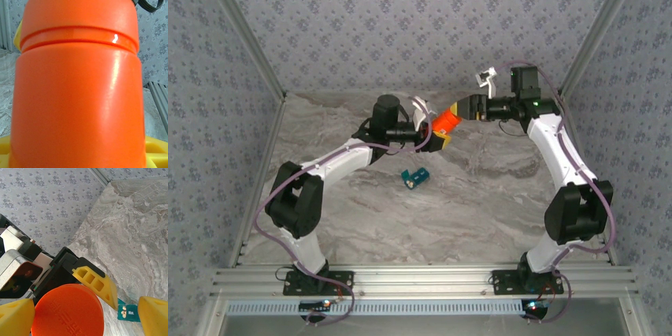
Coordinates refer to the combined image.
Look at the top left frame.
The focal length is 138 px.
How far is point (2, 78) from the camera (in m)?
0.471
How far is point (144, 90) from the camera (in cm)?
58.7
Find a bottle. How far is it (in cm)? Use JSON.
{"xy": [77, 98], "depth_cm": 4.6}
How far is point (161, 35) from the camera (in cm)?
53.7
